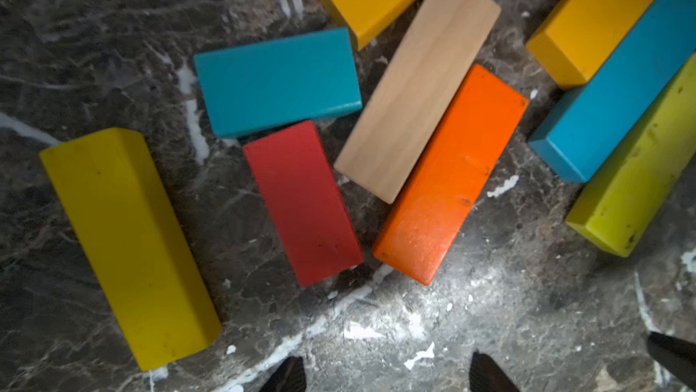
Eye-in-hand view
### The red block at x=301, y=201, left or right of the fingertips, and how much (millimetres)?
35 mm left.

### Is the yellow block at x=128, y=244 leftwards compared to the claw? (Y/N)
Y.

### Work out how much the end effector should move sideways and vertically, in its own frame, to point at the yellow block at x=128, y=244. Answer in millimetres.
101 mm left, 27 mm up.

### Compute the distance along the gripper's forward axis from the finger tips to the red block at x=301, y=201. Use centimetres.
Approx. 4.3 cm.

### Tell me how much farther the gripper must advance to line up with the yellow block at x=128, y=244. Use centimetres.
Approx. 3.0 cm.

